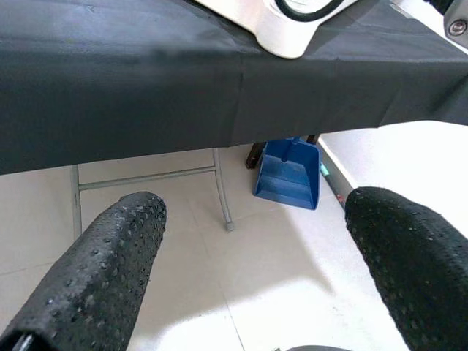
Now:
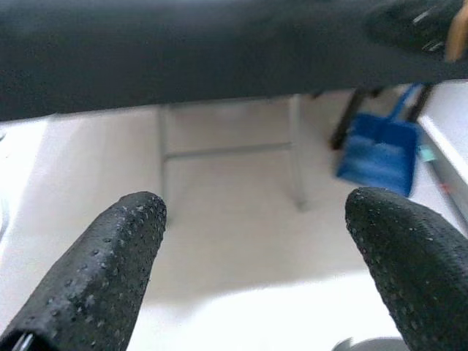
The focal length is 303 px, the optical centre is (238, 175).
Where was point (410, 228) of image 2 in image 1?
on the gripper
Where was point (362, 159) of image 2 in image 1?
[275, 176]
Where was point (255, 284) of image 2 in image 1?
[191, 315]
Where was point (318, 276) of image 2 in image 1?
[250, 294]
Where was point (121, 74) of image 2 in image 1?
[87, 123]
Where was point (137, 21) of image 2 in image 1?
[114, 65]
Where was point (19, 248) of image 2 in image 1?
out of view
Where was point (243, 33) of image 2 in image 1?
[224, 81]
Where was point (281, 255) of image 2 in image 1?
[214, 280]
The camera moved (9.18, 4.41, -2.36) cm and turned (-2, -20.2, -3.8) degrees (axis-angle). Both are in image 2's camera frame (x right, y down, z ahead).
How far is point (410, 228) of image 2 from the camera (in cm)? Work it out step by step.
In image 1: it moves with the camera, so can't triangulate
Estimated depth ≈ 7.2 cm
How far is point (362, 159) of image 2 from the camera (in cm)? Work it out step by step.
In image 1: (275, 176)
Lens distortion: small
Without the rotation = (275, 176) rotated by (2, 20.2, 3.8) degrees = (394, 171)
Parallax in x = 394 − 362 = 32 px
Pixels from centre = 394 − 238 = 156 px
Depth = (focal length × move right − pixels from centre × move ahead) / parallax = (303 × 9.18 − 156 × (-2.36)) / 32 = (2781.54 − (-368.16)) / 32 = 3149.7 / 32 = 98.4 cm
